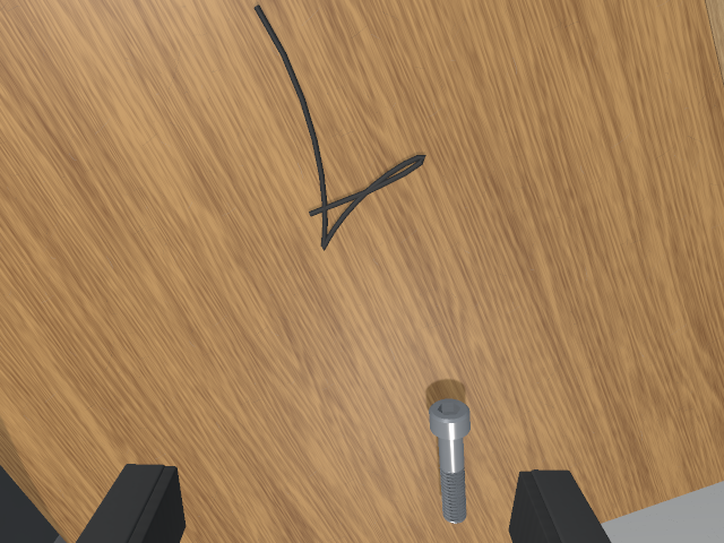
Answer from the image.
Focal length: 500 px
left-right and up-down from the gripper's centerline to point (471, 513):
right by 9.9 cm / down by 27.5 cm
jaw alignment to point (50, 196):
left by 21.0 cm / up by 0.0 cm
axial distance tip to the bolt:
22.2 cm
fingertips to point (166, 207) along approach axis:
26.0 cm
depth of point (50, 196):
34.1 cm
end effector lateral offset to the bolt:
right by 7.2 cm
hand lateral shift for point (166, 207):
left by 13.1 cm
